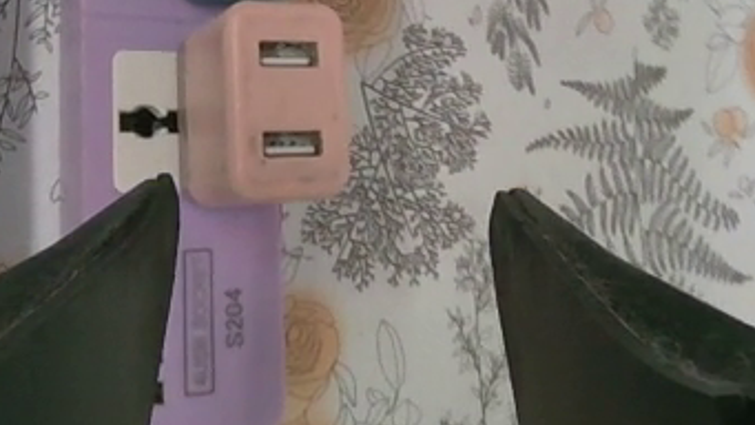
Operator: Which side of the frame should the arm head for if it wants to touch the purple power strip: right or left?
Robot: left
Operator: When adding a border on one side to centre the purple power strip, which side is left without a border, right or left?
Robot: right
